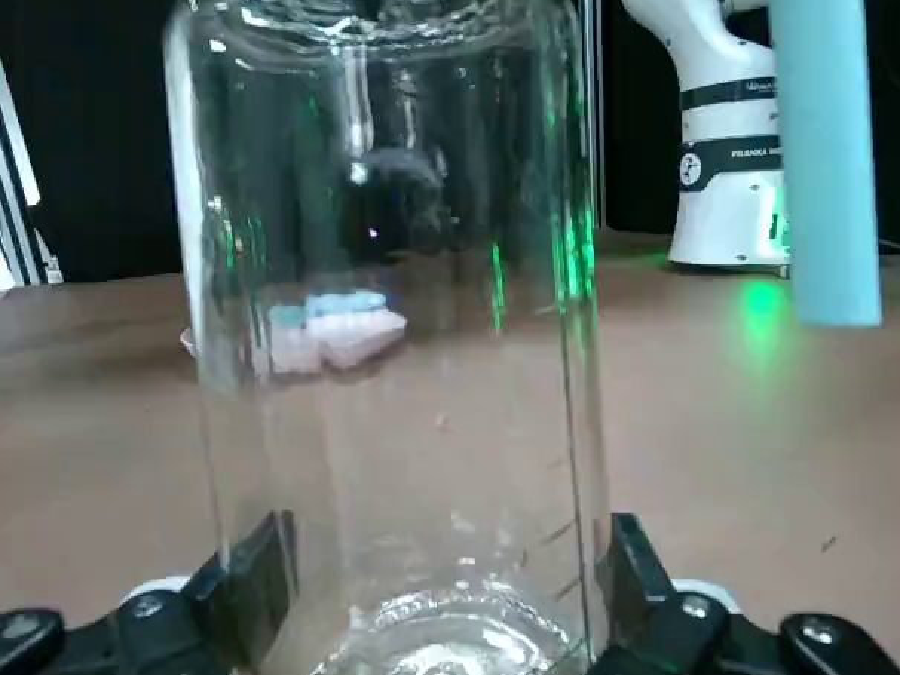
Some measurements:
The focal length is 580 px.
Query: Say how the jaws should travel, in their own frame, to arrive at the jar. Reply in plain English.
Result: To get to the jar: 6 mm to the left, 84 mm up and 52 mm back.
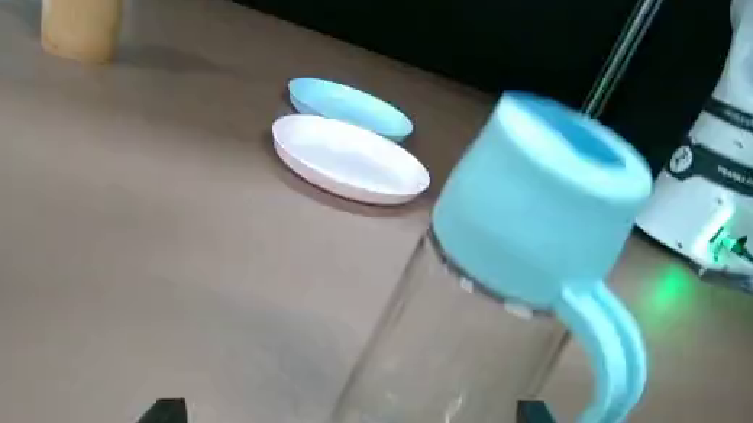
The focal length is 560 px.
Query: Say how the jaws should travel, in their own frame, to arrive at the handle at column 595, row 317. Reply in plain English.
Result: To get to the handle at column 595, row 317: 76 mm to the right, 18 mm up and 28 mm forward.
